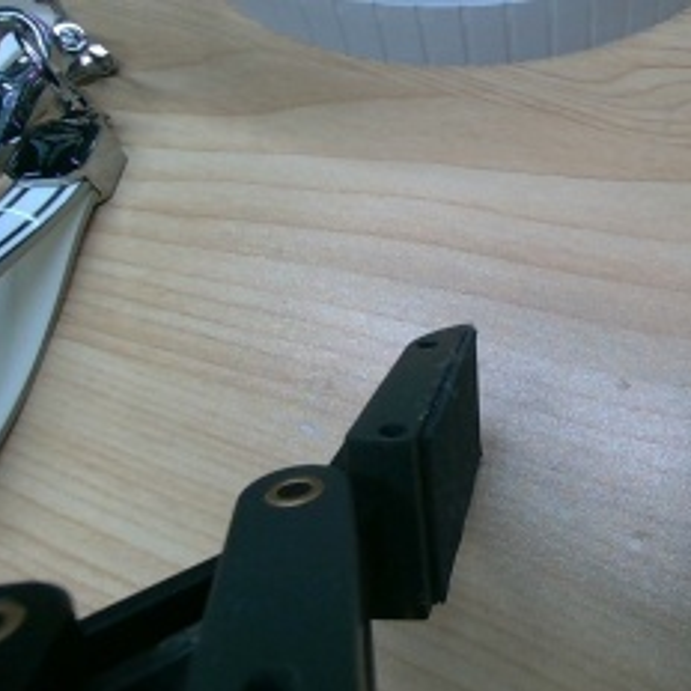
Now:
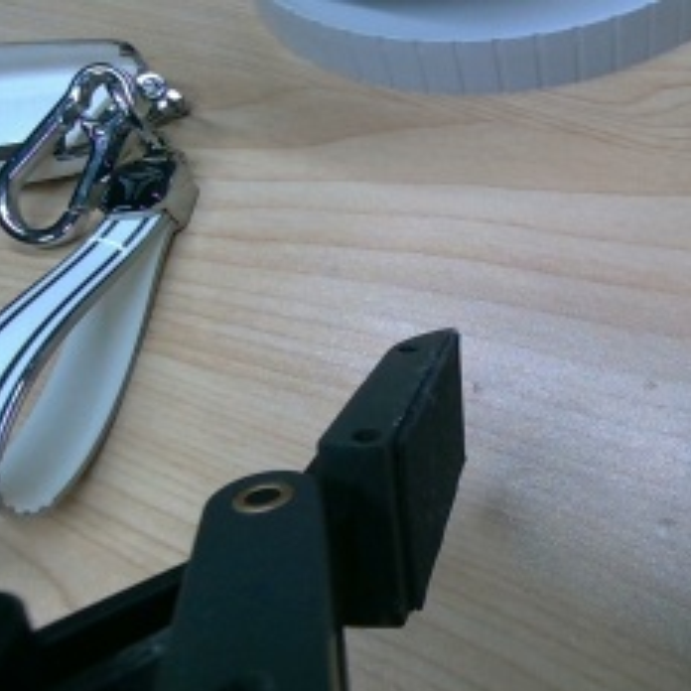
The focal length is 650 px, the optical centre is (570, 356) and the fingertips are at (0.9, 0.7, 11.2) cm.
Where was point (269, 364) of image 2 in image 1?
[202, 355]
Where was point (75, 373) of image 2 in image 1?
out of view
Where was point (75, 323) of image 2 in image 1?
out of view
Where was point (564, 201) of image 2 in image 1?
[533, 184]
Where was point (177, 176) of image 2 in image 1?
[100, 141]
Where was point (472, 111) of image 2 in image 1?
[434, 84]
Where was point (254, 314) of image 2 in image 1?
[186, 298]
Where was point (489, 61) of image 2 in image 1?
[455, 30]
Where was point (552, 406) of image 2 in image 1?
[517, 406]
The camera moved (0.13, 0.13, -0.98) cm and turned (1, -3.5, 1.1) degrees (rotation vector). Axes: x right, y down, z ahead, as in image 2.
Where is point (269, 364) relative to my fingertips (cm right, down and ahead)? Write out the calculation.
Match in image 1: (202, 355)
Lens distortion: small
With the camera's turn undone = (202, 355) rotated by (-1, 3.5, -1.1) degrees = (253, 373)
Shift in x = 253 - 269 = -16 px
Pixels from centre = 253 - 570 = -317 px
Depth = (focal length * move right - pixels from centre * move ahead) / shift = (650 * 0.13 - (-317) * (-0.98)) / (-16) = (84.5 - 310.66) / (-16) = -226.16 / (-16) = 14.1 cm
Right of the camera = (x - centre x) * depth / focal length = (269 - 570) * 14.1 / 650 = -6.5 cm
Down from the camera = (y - centre y) * depth / focal length = (364 - 356) * 14.1 / 650 = 0.2 cm
Offset = (right, down, depth) - fingertips = (-6.5, 0.2, 14.1) - (0.9, 0.7, 11.2) = (-7.4, -0.5, 2.9) cm
Between the fingers? no
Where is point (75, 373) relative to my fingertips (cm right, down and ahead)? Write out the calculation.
Match in image 1: out of view, so can't triangulate
Estimated depth ~ 12.3 cm
Right of the camera = (x - centre x) * depth / focal length = (75 - 570) * 12.3 / 650 = -9.4 cm
Down from the camera = (y - centre y) * depth / focal length = (373 - 356) * 12.3 / 650 = 0.3 cm
Offset = (right, down, depth) - fingertips = (-9.4, 0.3, 12.3) - (0.9, 0.7, 11.2) = (-10.3, -0.4, 1.1) cm
Between the fingers? no
